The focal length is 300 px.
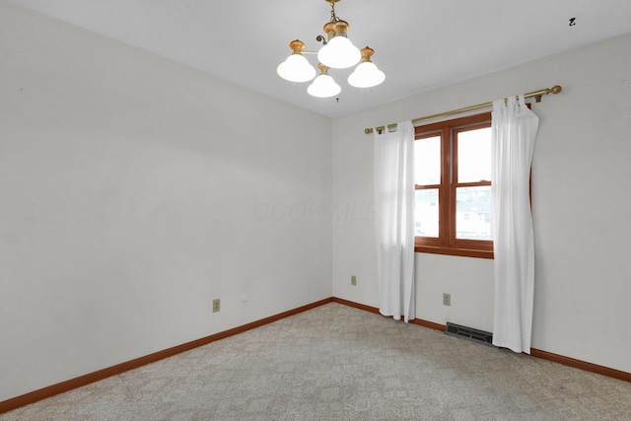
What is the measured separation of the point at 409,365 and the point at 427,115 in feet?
8.26

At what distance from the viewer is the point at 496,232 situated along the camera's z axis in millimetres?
2740

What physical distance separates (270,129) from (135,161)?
149cm

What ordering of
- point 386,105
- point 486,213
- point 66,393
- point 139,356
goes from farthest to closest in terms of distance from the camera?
point 386,105, point 486,213, point 139,356, point 66,393

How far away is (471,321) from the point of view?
9.80ft

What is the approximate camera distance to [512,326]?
262 cm

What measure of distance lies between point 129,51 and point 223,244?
1.82 m

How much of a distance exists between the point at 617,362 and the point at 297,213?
3.13 metres

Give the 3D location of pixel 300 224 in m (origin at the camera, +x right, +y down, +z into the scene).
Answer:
(-0.19, 0.18, 3.78)

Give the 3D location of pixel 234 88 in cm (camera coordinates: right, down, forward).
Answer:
(-85, -127, 310)

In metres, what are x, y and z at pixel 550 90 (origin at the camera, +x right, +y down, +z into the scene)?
(1.97, -1.01, 2.49)

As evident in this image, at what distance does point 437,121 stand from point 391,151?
566mm

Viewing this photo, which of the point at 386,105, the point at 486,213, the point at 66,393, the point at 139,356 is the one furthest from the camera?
the point at 386,105

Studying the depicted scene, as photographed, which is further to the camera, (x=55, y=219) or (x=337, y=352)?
(x=337, y=352)

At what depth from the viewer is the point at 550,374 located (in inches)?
90.6

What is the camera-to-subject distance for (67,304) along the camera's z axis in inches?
83.0

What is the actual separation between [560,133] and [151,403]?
12.2ft

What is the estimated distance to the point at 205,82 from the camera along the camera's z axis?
287 centimetres

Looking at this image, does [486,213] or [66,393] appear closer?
[66,393]

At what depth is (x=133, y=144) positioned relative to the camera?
243 centimetres

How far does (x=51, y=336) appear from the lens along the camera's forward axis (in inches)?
80.5

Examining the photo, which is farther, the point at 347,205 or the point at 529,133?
the point at 347,205

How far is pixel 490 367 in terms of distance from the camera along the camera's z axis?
2.41 meters
